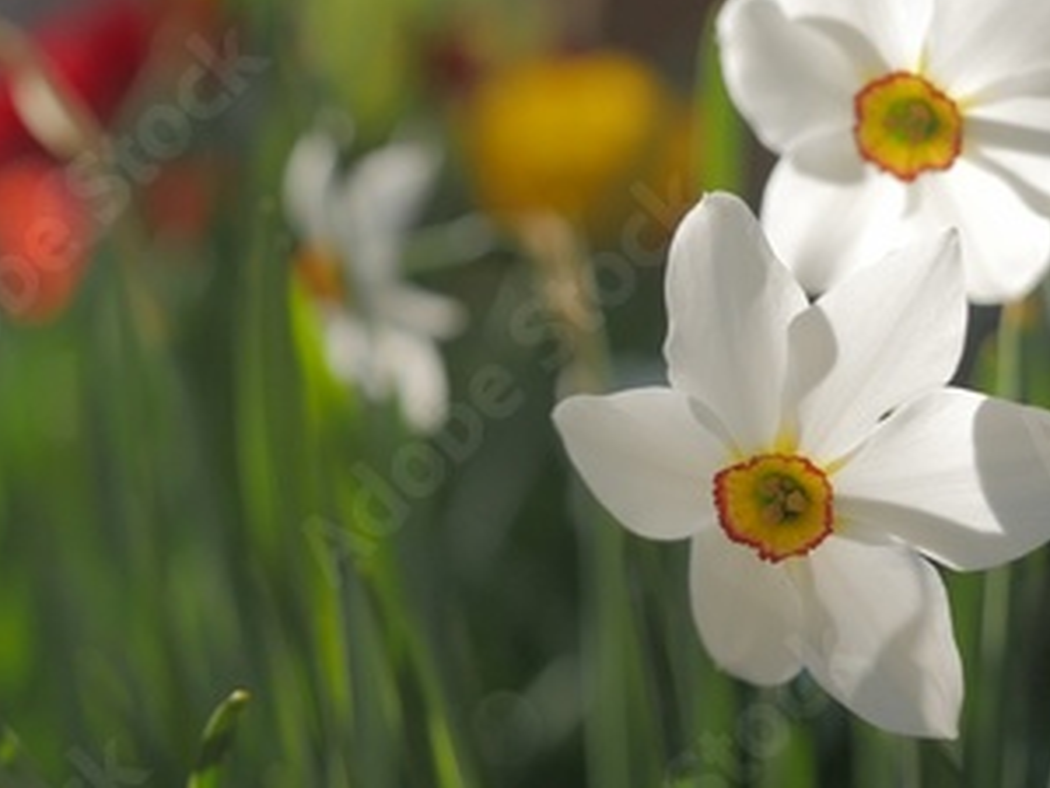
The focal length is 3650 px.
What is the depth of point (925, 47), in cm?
47.3
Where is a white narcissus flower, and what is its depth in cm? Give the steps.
Pixel: (827, 467)
Edge pixels: (673, 243), (960, 698)
Size in pixels = √((960 − 673)² + (698 − 243)²) = 538 px
Actual size ≈ 6.6 cm
Distance from the camera = focal length × actual size / size in pixels = 3650 × 6.6 / 538 = 44.8 cm
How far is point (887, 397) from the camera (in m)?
0.445
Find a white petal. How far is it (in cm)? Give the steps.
Pixel: (729, 320)
Edge pixels: (712, 194), (747, 450)
Size in pixels = √((747 − 712)² + (450 − 194)²) = 258 px
Actual size ≈ 3.1 cm
Distance from the camera = focal length × actual size / size in pixels = 3650 × 3.1 / 258 = 43.9 cm
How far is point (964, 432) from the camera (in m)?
0.439
